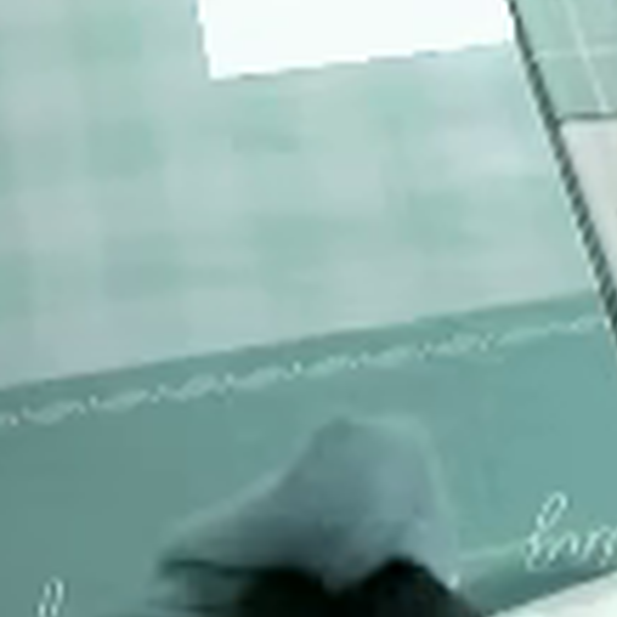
What depth does the camera see the surface at x=382, y=302 at?
Around 70.1 cm.
Depth estimate for the surface at x=416, y=87, please.
Maybe 76.4 cm.
Say the depth of the surface at x=365, y=223.
72.1 cm.
Give me the range from the camera to the surface at x=59, y=65.
Depth: 75.7 cm.
Please report the distance between the lens and the surface at x=93, y=121.
Somewhere near 74.1 cm.
